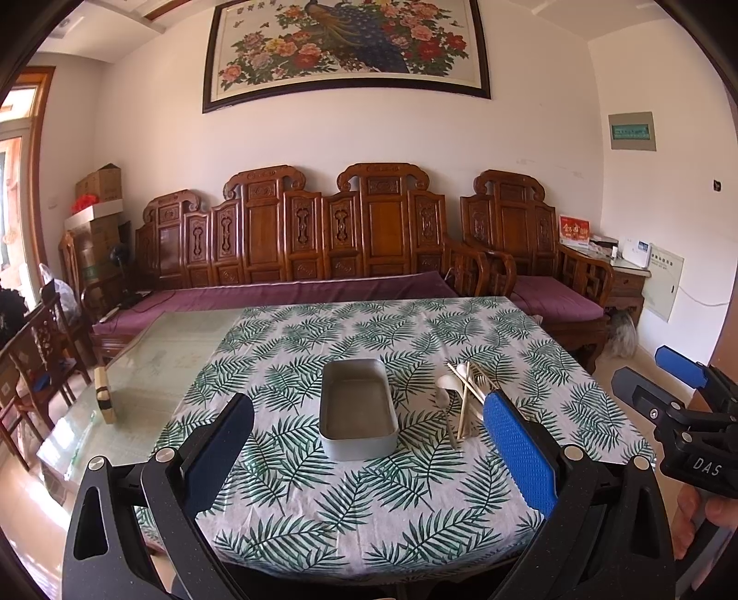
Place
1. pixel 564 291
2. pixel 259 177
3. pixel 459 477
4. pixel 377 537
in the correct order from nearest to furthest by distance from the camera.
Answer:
1. pixel 377 537
2. pixel 459 477
3. pixel 564 291
4. pixel 259 177

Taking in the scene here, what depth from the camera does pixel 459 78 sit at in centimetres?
121.5

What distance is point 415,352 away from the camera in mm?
689

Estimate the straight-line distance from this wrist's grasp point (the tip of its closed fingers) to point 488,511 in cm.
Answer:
34.1

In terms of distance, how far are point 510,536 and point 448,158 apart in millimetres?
1737

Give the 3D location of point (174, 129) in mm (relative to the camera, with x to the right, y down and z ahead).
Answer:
(-1306, -1240, 1266)

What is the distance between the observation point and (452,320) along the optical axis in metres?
0.83

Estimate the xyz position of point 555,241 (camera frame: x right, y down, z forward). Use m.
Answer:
(1.238, -0.482, 1.546)

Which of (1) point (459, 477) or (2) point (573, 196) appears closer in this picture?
(1) point (459, 477)

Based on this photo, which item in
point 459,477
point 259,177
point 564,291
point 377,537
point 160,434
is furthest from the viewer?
point 259,177

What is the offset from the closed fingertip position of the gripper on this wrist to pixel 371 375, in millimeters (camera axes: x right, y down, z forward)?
(7, 92, 452)

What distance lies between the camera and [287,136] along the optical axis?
138.3 cm

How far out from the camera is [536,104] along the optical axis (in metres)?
1.27

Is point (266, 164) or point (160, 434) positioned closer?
point (160, 434)

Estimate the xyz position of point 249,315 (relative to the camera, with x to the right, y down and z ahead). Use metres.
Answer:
(-0.401, 0.004, 0.897)

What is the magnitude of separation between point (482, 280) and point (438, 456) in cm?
80.8

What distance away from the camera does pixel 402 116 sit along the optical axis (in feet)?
4.43

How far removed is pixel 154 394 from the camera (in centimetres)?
51.6

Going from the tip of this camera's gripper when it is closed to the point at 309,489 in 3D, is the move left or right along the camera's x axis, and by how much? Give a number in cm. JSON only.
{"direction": "left", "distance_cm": 8.7}

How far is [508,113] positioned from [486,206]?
69.2 cm

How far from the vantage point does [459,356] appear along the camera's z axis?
0.66 m

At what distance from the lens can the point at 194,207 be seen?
4.828 ft

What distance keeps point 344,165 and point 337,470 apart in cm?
154.3

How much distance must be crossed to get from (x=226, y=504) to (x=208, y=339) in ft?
1.84

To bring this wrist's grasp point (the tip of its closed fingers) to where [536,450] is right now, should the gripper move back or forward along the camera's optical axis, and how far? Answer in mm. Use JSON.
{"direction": "back", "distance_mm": 59}

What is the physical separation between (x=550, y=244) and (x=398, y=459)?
1763 mm

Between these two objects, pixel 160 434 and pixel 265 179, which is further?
pixel 265 179
